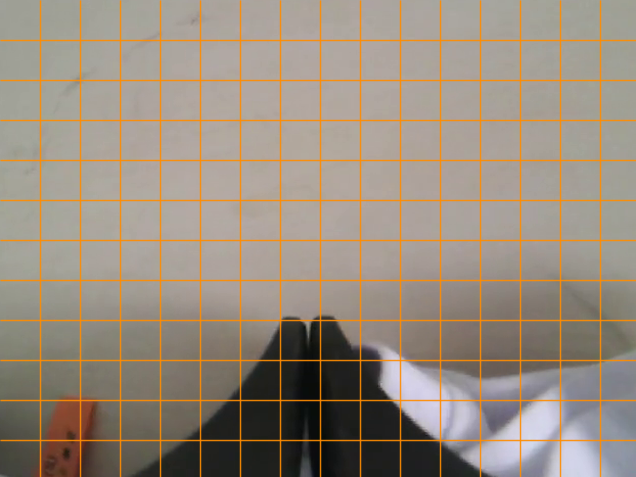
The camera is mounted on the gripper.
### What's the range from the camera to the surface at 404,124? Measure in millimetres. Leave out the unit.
132

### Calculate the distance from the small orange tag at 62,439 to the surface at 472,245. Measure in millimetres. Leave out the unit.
129

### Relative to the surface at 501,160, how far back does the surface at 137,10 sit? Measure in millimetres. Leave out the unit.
45

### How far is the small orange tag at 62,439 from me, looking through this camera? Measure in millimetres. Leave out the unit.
151

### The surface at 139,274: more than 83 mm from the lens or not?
yep

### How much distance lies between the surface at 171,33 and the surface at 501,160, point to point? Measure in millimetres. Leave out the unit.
111

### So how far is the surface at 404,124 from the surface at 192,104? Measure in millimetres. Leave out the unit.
67

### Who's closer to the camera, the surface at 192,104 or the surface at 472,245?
surface at 472,245

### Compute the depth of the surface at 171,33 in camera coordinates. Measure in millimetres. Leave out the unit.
162

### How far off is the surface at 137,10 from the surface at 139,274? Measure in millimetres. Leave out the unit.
89

